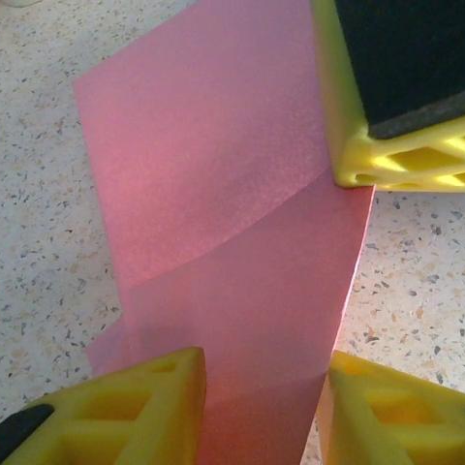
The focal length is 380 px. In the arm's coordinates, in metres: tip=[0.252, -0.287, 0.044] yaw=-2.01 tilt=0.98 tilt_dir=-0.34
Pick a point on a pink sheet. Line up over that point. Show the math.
Pink sheet: at (234, 232)
Where the gripper would land: (266, 379)
Offset right in the picture ≈ -0.011 m
Offset up in the picture ≈ 0.049 m
Picture right, in the arm's axes = (cos(yaw), sin(yaw)) = (cos(-2.01), sin(-2.01)) = (-0.425, -0.905)
Picture up, in the arm's axes = (-sin(yaw), cos(yaw)) = (0.905, -0.425)
Move = offset right · picture right + offset up · picture up = -0.011 · (-0.425, -0.905) + 0.049 · (0.905, -0.425) = (0.049, -0.011) m
Target = tip + move = (0.252, -0.287) + (0.049, -0.011) = (0.301, -0.298) m
Length of the move = √(0.049² + (-0.011)²) = 0.050 m
Already lined up (within 0.02 m)? 0.050 ≥ 0.02, so no
